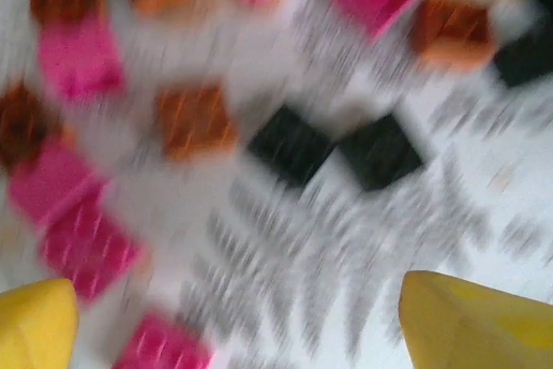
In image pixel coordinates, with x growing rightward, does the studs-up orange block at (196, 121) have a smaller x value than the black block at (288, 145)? yes
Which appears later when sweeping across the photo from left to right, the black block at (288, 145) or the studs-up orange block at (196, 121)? the black block
